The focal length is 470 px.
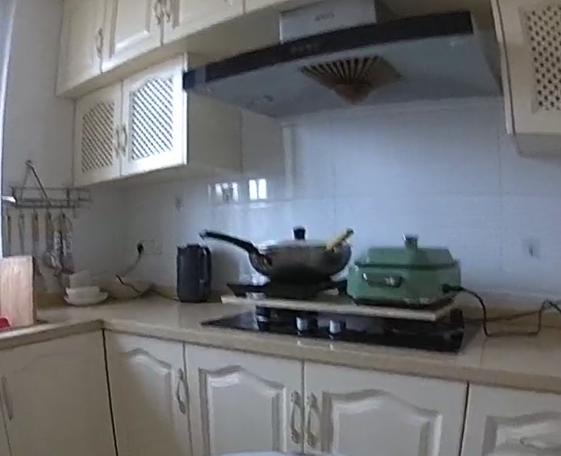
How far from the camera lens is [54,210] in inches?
80.00

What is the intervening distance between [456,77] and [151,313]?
4.293ft

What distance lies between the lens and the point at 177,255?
1.940m

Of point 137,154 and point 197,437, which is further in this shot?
point 137,154

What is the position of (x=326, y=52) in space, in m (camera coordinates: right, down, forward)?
(0.121, -0.469, 1.191)

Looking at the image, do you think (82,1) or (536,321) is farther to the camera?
(82,1)

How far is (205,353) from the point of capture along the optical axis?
130.9 centimetres

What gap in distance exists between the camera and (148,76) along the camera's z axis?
6.124 feet

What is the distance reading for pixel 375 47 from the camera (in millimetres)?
1133

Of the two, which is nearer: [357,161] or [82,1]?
[357,161]

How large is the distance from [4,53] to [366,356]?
2.073 m

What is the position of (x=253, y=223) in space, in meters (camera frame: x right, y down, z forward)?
(-0.109, -0.021, 1.937)

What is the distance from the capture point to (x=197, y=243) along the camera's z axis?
2.080 m

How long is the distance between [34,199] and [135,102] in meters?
0.634

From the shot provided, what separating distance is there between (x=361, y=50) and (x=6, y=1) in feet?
6.152

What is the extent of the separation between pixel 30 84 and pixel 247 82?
1225mm

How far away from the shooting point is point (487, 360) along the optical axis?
0.945m

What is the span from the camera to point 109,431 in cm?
154.2

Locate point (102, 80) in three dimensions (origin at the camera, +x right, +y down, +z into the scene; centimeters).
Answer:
(-78.3, -69.6, 196.9)

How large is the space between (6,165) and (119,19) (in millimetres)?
801

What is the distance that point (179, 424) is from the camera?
1.375 m

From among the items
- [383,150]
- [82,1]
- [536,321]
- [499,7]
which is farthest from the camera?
[82,1]

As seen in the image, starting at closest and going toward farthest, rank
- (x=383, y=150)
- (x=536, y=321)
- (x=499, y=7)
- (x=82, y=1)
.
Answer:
(x=499, y=7)
(x=536, y=321)
(x=383, y=150)
(x=82, y=1)
